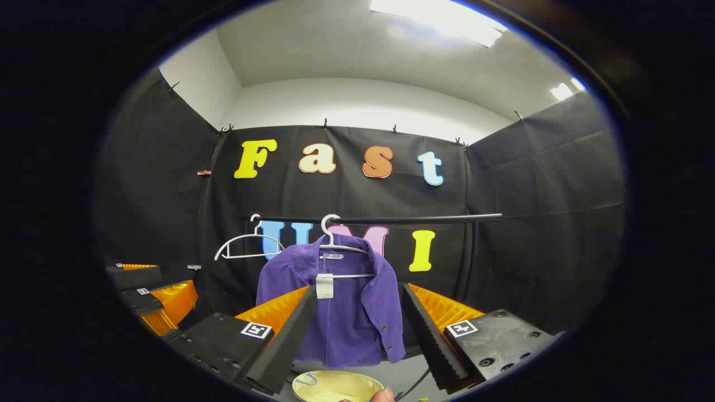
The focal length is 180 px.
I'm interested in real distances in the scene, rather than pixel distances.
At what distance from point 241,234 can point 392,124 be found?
55.59 inches

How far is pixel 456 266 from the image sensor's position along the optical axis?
3.556 feet

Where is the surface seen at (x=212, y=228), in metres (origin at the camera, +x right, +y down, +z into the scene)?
(-0.934, 0.168, 0.853)

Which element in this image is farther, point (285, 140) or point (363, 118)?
point (363, 118)

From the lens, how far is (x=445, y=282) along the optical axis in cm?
105.2

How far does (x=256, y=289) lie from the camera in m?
0.885

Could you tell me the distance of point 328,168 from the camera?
105.3 centimetres

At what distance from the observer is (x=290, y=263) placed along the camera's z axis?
1.341ft

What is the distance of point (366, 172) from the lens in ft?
3.552

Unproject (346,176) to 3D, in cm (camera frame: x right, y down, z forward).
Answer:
(-7.3, -20.0, 105.9)

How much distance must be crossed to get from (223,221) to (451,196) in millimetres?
1542

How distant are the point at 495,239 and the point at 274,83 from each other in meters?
2.733

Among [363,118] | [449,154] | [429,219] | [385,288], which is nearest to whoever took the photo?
[429,219]

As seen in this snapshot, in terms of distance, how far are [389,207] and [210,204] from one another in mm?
1161

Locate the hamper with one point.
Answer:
[335, 387]

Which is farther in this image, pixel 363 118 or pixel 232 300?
pixel 363 118

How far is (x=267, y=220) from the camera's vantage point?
1.993 ft

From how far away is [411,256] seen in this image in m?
1.041
